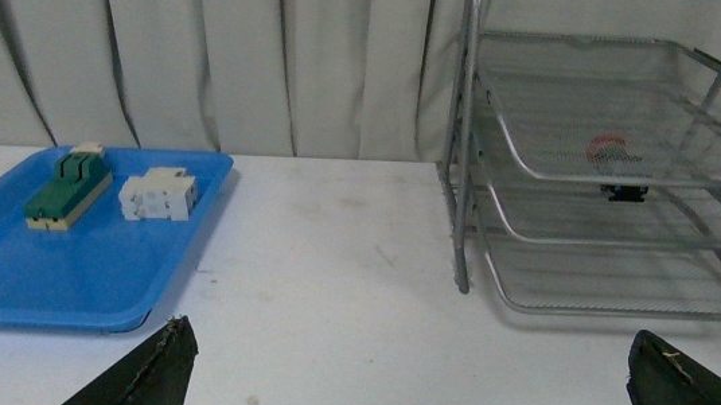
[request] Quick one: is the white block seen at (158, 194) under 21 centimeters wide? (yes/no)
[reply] Yes
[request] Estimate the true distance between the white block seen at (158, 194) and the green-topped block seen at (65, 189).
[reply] 11.7 centimeters
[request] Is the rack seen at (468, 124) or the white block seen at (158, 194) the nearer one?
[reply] The rack
